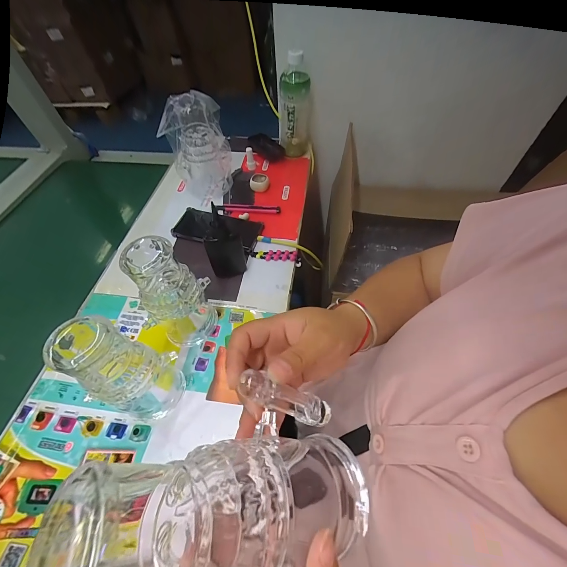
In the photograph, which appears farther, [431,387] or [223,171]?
[223,171]

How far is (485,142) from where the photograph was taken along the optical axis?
2.297 ft

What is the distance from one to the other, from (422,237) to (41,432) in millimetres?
919

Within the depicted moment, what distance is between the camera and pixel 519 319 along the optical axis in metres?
0.202

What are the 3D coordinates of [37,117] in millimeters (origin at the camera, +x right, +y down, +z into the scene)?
(-602, -406, 690)

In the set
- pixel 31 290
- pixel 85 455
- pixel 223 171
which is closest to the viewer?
pixel 85 455

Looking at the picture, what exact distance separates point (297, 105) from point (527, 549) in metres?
0.685

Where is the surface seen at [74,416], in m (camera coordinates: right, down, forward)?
(-0.273, 0.173, 0.368)

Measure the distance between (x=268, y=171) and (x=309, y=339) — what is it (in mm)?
521

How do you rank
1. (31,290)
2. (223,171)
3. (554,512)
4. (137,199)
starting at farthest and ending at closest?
(137,199) > (31,290) > (223,171) > (554,512)

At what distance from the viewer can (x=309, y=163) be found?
0.687 m

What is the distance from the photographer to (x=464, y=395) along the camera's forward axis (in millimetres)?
203

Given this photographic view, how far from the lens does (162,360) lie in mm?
334

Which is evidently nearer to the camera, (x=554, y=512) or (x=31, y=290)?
(x=554, y=512)

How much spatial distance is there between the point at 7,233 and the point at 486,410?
0.921 meters

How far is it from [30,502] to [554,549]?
0.468m

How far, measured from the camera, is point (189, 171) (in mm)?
569

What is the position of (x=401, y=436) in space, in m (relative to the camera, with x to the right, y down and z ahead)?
(0.095, 0.124, 0.228)

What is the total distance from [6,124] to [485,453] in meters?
1.667

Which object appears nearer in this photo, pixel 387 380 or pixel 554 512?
pixel 554 512

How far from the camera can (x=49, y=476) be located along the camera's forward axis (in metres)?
0.330

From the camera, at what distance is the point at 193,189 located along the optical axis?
59.7 cm

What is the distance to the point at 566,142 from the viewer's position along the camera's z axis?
3.553 ft
